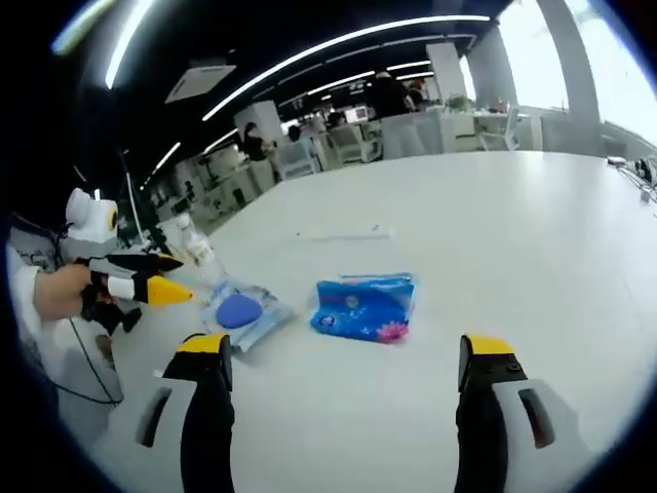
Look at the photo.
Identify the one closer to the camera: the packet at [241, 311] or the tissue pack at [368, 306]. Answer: the tissue pack
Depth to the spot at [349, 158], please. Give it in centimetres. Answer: approx. 283.9 cm
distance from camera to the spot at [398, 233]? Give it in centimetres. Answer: approx. 41.1 cm
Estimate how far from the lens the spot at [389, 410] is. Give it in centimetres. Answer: approx. 15.8 cm
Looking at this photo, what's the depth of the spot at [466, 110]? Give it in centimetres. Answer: approx. 255.4 cm
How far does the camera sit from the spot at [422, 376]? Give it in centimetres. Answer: approx. 17.8 cm
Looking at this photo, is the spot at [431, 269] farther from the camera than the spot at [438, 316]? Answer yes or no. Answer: yes
